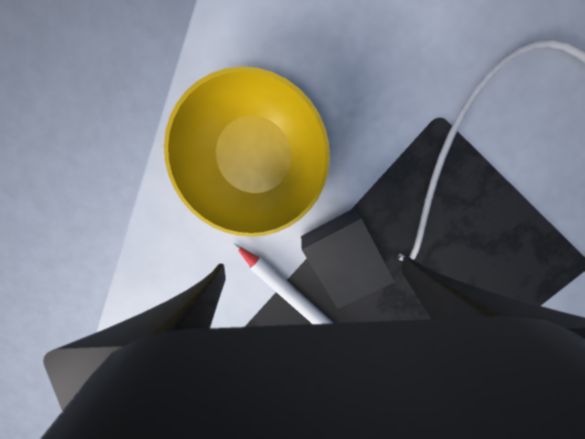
Operator: From this vantage point, how far off is pixel column 100, row 327?
Options: 1081 millimeters | 549 millimeters | 279 millimeters
Robot: 279 millimeters
Operator: Are the camera and the marker near column 282, row 287 separated by more than 120 millimeters?
Options: Yes | No
Robot: Yes
Operator: Quick one: depth of the bowl near column 247, row 151?
Options: 158 millimeters | 309 millimeters | 221 millimeters | 433 millimeters
Robot: 221 millimeters
